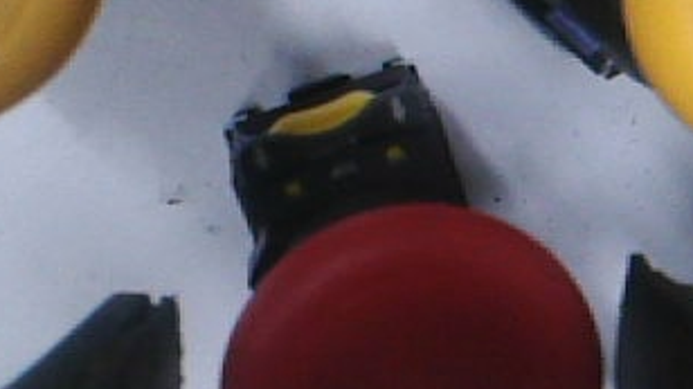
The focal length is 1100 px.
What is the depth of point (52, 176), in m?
0.174
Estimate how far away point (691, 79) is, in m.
0.104
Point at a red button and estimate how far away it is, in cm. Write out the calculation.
Pixel: (412, 374)
Edges: (223, 385), (599, 385)
Size in pixels = 599 - 223 = 376 px
Physical size ~ 3.7 cm
Depth = focal length * physical size / size in pixels = 1100 * 3.7 / 376 = 10.8 cm
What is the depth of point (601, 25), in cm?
13.9
